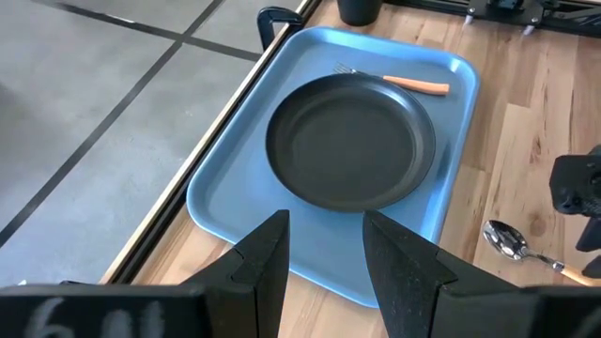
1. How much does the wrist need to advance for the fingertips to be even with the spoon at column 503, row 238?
Roughly 24.5 centimetres.
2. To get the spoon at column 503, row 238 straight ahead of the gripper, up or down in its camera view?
In the picture, down.
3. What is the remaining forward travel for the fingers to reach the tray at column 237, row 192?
The tray at column 237, row 192 is 33.9 centimetres ahead.
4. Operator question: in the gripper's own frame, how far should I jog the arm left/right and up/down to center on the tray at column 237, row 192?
Move 11.4 centimetres left and 13.6 centimetres down.
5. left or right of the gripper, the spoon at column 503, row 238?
For the spoon at column 503, row 238, it's right.
